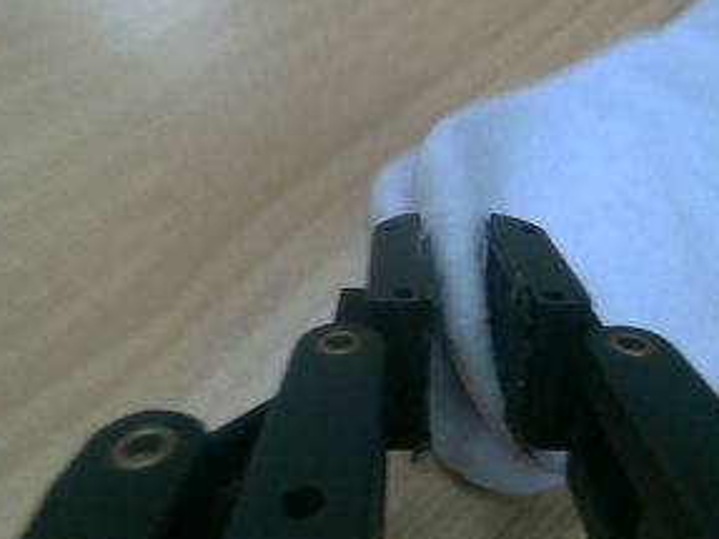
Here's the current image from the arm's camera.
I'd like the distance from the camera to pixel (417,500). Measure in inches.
4.4
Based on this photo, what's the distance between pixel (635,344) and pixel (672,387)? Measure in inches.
0.4
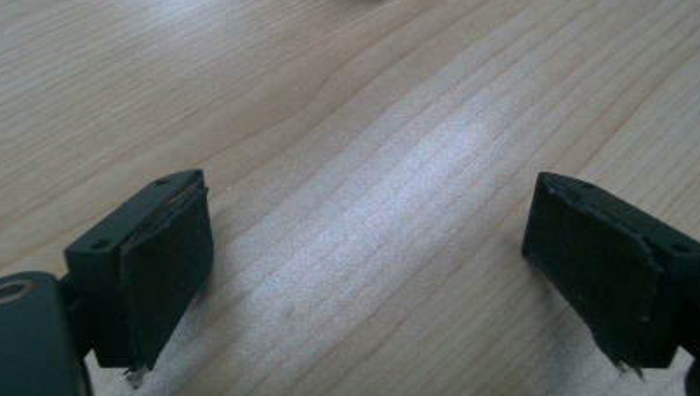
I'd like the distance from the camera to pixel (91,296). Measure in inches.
2.4
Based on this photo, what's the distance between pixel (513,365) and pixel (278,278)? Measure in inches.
2.5
